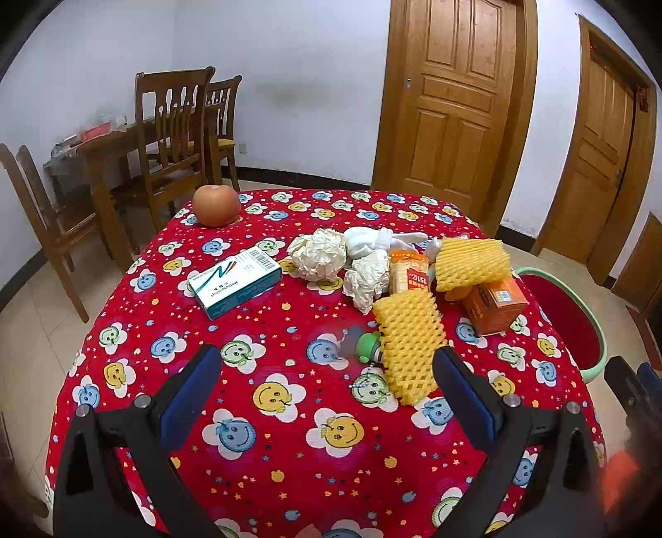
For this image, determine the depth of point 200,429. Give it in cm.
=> 14.0 cm.
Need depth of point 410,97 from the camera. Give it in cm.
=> Maybe 140.4 cm.
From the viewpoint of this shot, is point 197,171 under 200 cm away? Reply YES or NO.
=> YES.
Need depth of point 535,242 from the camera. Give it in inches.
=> 55.8 in or so.
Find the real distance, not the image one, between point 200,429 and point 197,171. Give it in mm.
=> 1246 mm
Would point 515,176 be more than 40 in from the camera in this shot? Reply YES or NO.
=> YES.
